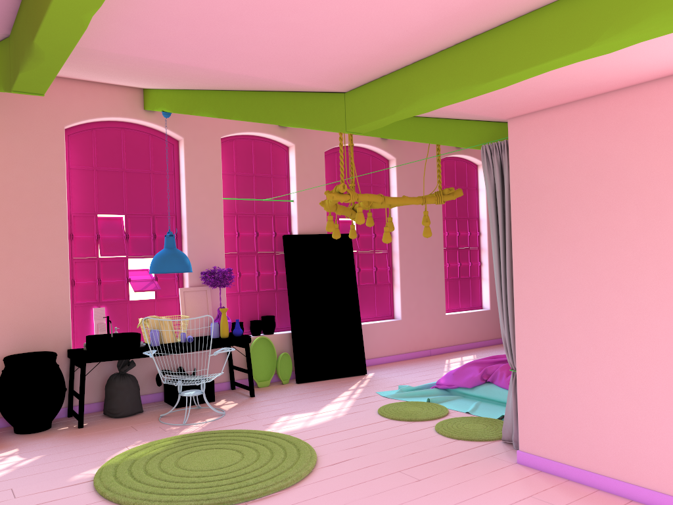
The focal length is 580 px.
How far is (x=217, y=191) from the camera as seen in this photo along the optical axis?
825 cm

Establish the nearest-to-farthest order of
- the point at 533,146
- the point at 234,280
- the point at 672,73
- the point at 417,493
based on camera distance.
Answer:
the point at 672,73, the point at 417,493, the point at 533,146, the point at 234,280

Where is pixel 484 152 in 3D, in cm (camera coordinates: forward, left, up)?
(524, -133, 96)

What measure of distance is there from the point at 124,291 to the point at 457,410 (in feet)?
14.8

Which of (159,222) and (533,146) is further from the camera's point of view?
(159,222)

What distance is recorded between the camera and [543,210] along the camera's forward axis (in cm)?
470

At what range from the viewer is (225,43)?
9.97ft

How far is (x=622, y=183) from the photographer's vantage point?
4164 mm

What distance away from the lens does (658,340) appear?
157 inches

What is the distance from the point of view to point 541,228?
472 cm

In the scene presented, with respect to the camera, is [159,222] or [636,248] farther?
[159,222]

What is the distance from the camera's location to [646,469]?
408 cm

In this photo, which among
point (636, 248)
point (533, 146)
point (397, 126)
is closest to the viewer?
point (636, 248)

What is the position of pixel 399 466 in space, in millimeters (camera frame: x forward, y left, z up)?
(4983, -537, -1772)

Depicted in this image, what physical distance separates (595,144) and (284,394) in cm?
514

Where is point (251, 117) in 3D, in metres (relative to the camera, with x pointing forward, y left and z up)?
(5.17, 0.76, 1.26)

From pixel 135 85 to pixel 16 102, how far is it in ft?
4.48

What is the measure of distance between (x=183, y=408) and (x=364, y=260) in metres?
4.06

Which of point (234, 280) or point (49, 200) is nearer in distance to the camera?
point (49, 200)

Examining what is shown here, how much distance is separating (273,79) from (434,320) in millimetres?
7638

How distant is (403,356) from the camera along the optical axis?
33.3 ft

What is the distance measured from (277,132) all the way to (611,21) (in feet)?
22.2

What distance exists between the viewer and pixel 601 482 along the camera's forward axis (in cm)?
434
